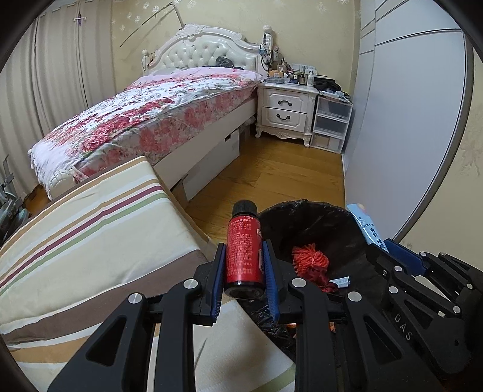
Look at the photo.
For the bed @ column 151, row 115 versus the white nightstand, the deeper object is the white nightstand.
The distance separating the black-lined trash bin @ column 302, row 206 and the striped cushion @ column 91, row 226 is roughly 34.1 cm.
From the image, the width of the red bottle is estimated at 2.2 cm.
Between the red bottle and the sachet, the one that comes first in depth is the red bottle.
The z-distance from the camera to the striped cushion is 19.0 cm.
